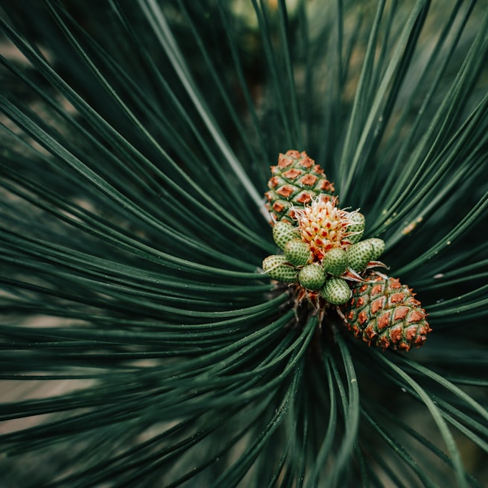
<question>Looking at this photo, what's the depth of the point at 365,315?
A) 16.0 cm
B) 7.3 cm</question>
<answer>A</answer>
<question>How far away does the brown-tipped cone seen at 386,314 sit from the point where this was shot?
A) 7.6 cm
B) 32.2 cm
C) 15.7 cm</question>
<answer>C</answer>
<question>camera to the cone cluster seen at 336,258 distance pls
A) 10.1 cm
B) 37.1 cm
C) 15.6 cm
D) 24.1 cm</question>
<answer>C</answer>
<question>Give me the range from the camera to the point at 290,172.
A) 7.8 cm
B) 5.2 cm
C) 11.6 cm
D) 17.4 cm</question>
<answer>D</answer>
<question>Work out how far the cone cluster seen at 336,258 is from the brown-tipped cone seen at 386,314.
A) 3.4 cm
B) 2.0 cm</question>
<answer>B</answer>
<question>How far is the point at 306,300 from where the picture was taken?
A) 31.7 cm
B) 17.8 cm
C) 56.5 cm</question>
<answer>B</answer>
